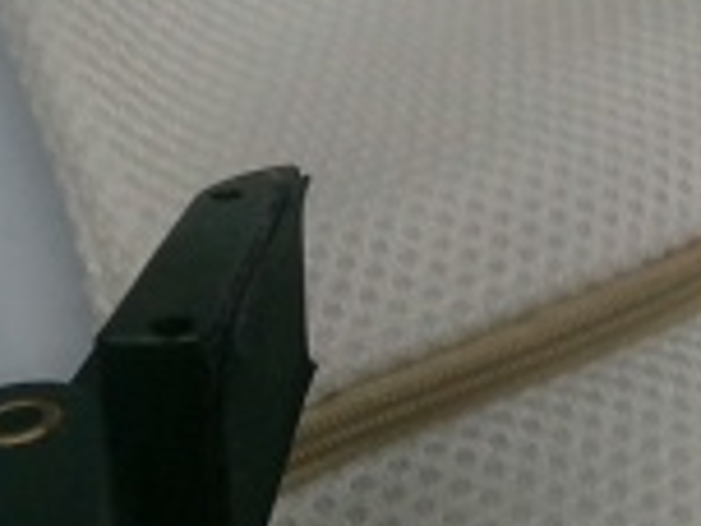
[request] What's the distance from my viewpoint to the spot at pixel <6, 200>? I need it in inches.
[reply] 8.1 in
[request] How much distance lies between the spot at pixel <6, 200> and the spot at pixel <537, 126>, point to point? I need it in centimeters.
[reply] 10.7 cm
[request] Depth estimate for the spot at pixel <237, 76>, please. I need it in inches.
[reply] 8.2 in
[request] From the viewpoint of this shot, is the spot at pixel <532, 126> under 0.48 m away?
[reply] yes
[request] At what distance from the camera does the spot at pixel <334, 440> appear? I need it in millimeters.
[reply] 169 mm
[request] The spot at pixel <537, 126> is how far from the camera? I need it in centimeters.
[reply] 19.6 cm
